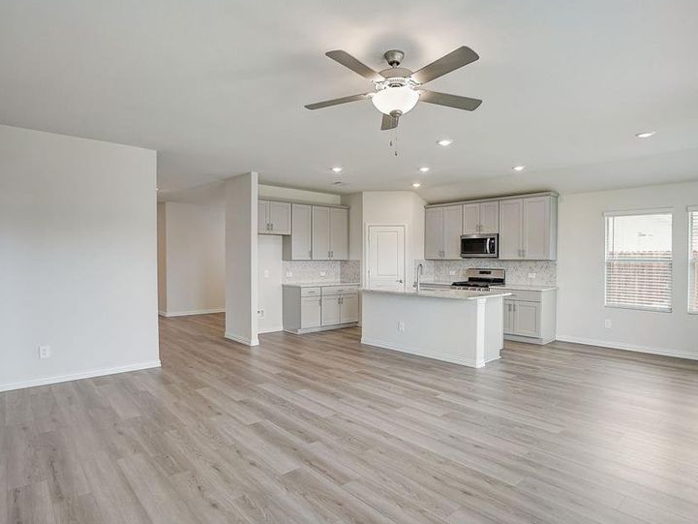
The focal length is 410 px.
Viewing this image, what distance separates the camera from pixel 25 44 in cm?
256

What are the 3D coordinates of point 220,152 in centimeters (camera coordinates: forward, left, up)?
(512, 159, 135)

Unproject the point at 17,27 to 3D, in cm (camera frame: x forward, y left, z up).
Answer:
(238, 188, 133)

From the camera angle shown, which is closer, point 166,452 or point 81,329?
point 166,452

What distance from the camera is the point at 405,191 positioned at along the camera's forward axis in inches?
312

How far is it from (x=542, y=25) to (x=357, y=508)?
284 centimetres

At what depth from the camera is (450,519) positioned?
2.14 metres

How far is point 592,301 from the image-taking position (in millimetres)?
6427

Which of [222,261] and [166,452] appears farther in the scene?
[222,261]

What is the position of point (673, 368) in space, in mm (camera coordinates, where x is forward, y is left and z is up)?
(5053, -4096, -1345)

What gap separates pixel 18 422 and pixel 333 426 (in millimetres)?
2596

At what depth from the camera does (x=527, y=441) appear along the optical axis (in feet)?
9.96

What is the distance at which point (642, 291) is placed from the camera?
600 centimetres

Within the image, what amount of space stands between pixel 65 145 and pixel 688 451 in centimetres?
631

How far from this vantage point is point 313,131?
4241 millimetres

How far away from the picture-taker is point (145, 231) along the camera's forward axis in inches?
199

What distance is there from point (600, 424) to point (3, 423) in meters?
4.90

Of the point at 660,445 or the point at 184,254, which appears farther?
the point at 184,254

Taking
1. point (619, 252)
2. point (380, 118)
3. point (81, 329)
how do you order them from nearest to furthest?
point (380, 118) → point (81, 329) → point (619, 252)

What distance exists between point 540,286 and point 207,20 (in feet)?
20.7

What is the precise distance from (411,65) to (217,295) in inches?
343

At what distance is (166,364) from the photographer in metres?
5.29

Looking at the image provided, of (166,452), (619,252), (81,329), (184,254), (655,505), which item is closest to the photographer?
(655,505)
